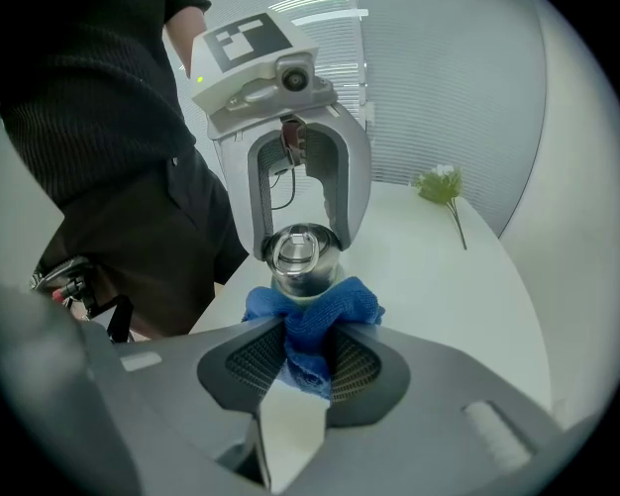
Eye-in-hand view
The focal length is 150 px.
| the surface at (192, 155) depth estimate | 20.5 centimetres. |
| more distant: the surface at (398, 244) or the surface at (196, 134) | The surface at (196, 134). |
| Distance (the surface at (187, 216), the surface at (381, 203)) | 47.0 centimetres. |
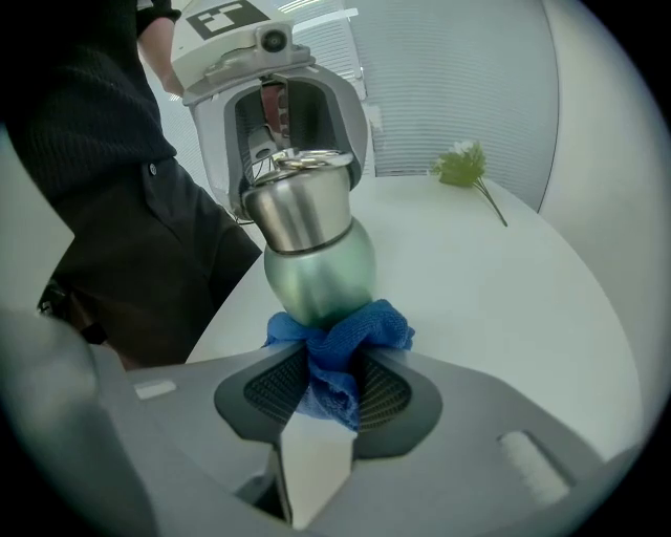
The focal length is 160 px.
| the surface at (207, 352) depth estimate | 15.2 centimetres. |
| more distant: the surface at (273, 310) or the surface at (366, 179) | The surface at (366, 179). |
| Distance (the surface at (222, 234), the surface at (207, 352)) | 19.3 centimetres. |
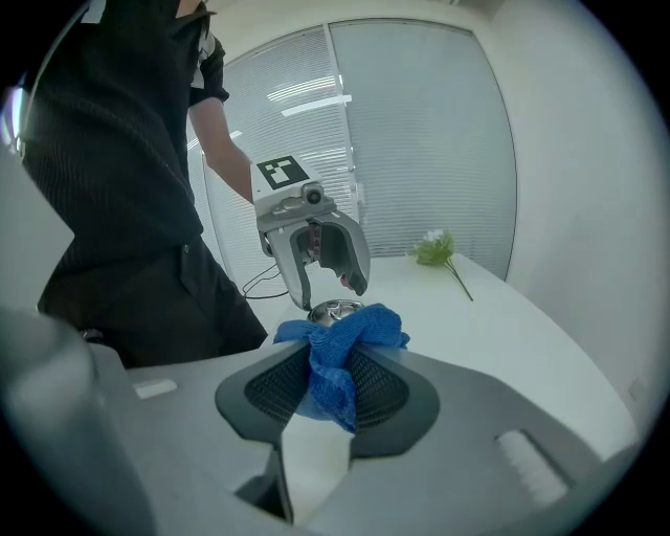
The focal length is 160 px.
| the surface at (477, 236) depth estimate | 75.0 centimetres. |
| more distant: the blue cloth near (338, 355) or the surface at (269, 186) | The surface at (269, 186). |
| Distance (the surface at (467, 359), the blue cloth near (338, 355)) | 25.2 centimetres. |
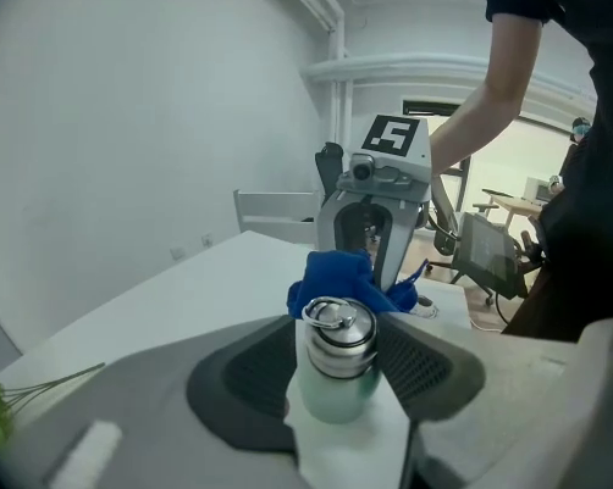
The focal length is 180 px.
| the surface at (194, 167) depth estimate | 111.6 centimetres. |
| more distant: the surface at (425, 346) or the surface at (326, 276) | The surface at (326, 276). |
| Distance (the surface at (269, 55), the surface at (297, 120)) | 72.6 centimetres. |
